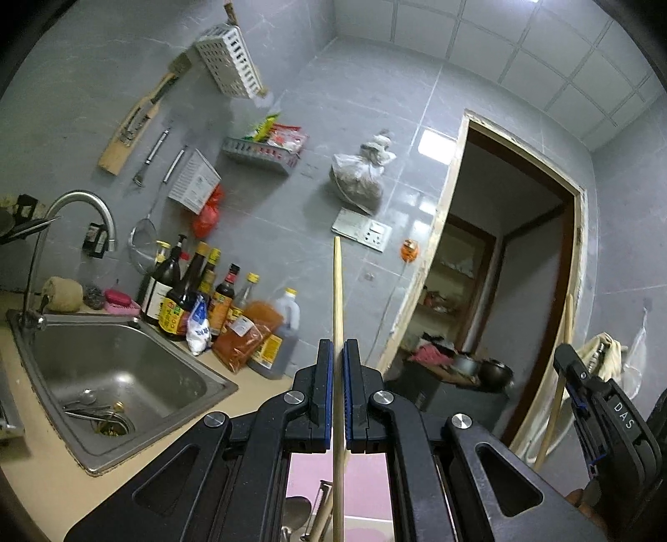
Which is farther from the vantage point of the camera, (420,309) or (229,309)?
(420,309)

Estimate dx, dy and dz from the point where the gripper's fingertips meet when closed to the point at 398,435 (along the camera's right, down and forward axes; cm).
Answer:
(1.9, 1.0, -6.8)

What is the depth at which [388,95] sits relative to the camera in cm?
83.9

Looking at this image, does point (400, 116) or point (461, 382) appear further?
point (461, 382)

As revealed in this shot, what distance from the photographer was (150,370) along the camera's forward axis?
480 millimetres

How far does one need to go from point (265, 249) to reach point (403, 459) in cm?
78.3

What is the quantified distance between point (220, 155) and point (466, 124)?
976mm

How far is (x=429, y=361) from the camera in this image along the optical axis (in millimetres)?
1671

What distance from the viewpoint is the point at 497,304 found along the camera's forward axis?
5.372 feet

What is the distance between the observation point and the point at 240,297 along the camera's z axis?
2.427ft

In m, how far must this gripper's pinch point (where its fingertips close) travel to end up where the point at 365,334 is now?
0.63

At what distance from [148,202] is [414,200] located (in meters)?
0.81

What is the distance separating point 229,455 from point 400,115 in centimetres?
107.4

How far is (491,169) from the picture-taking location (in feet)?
4.85

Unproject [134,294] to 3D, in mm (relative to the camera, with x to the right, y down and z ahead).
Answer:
(-598, 37, 590)

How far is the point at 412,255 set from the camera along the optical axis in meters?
0.74

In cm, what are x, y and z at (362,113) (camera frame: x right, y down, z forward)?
(10.6, -64.8, 83.2)

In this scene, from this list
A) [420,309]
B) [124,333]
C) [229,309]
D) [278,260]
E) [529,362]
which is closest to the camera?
[124,333]

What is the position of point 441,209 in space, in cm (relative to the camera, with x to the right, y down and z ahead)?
(35.7, -24.1, 78.2)

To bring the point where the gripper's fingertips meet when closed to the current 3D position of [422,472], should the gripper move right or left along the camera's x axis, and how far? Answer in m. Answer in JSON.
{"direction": "right", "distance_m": 0.022}

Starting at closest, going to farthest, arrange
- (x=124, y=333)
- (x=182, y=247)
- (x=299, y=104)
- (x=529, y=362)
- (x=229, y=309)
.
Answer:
1. (x=124, y=333)
2. (x=182, y=247)
3. (x=229, y=309)
4. (x=299, y=104)
5. (x=529, y=362)

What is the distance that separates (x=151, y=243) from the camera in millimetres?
599

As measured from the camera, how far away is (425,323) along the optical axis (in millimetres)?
2030

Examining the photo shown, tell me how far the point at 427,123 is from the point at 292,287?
0.80m

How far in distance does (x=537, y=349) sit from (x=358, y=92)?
1.50 m

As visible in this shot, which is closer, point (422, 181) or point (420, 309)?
point (422, 181)

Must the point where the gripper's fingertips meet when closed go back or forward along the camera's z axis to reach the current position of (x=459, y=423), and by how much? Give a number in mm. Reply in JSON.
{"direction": "back", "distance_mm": 66}
